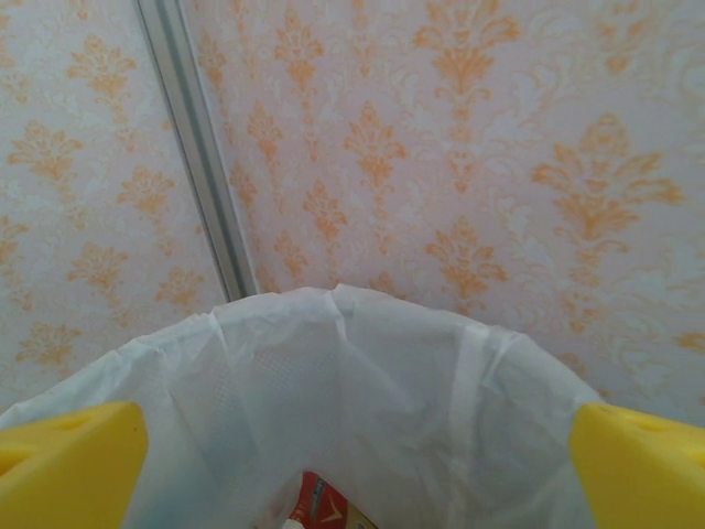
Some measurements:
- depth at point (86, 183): 16.9 inches
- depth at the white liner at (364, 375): 9.4 inches
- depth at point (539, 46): 7.0 inches
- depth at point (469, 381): 7.8 inches
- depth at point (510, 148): 8.1 inches
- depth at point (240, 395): 9.5 inches
